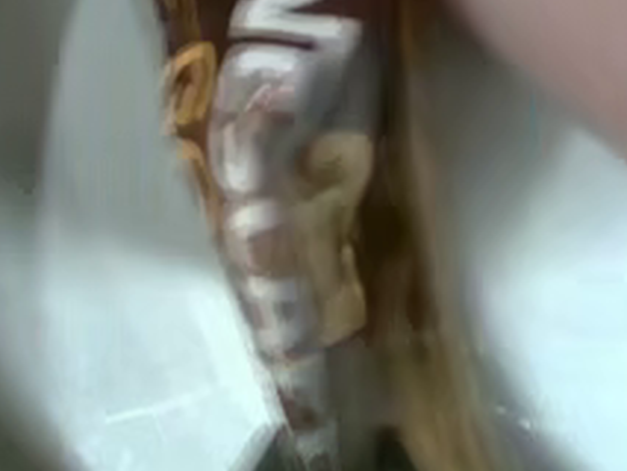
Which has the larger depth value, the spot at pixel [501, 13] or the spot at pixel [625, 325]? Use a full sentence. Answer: Depth comparison of the spot at pixel [501, 13] and the spot at pixel [625, 325]: the farther is the spot at pixel [625, 325].
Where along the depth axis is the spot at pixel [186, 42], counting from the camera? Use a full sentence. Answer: The image puts the spot at pixel [186, 42] at a depth of 3.3 inches.
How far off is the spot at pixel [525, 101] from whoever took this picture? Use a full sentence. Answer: The spot at pixel [525, 101] appears at a camera distance of 4.5 inches.
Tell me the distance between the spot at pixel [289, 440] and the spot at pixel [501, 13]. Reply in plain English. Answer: Straight-line distance, the spot at pixel [289, 440] to the spot at pixel [501, 13]: 2.1 inches.
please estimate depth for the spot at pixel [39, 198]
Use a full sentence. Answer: The camera depth at the spot at pixel [39, 198] is 4.2 inches.
